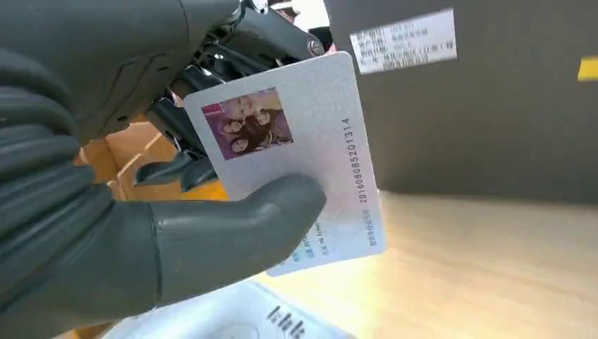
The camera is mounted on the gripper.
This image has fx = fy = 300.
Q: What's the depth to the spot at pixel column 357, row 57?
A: The depth is 0.218 m.
